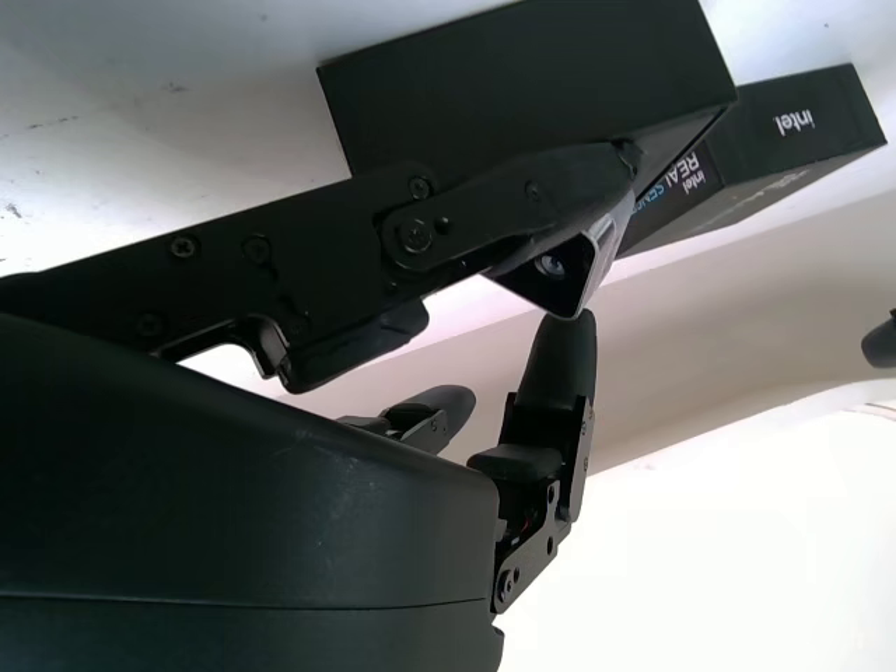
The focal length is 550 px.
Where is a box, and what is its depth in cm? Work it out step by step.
Pixel: (520, 70)
Edge pixels: (330, 113), (722, 62)
Apparent span = sqrt((722 - 330)^2 + (113 - 62)^2) = 395 px
Real span: about 9.5 cm
Distance = focal length * real span / apparent span = 550 * 9.5 / 395 = 13.2 cm
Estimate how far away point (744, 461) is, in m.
0.996
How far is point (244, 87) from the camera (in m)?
0.124
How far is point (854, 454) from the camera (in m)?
1.025
